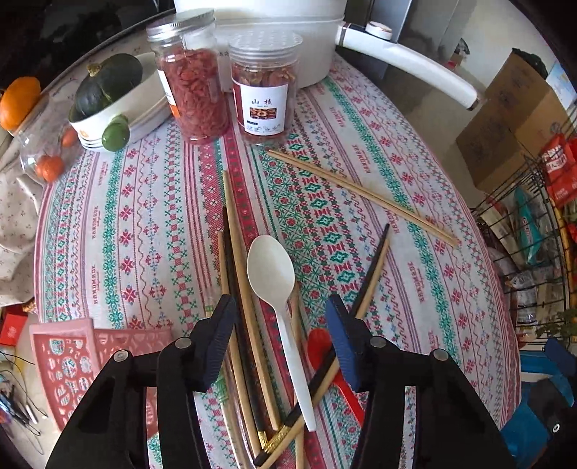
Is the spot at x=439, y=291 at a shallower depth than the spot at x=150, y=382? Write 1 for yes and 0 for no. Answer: 0
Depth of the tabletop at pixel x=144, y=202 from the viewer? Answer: 7.7 inches
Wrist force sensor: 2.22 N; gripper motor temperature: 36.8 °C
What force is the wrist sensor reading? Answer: The wrist force sensor reads 2.22 N.
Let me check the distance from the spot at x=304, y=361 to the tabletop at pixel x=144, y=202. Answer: 8.4 inches
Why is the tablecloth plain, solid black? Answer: It isn't; it's patterned and multicoloured.
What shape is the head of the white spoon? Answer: The head of the white spoon is oval.
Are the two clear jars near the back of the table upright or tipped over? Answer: Upright
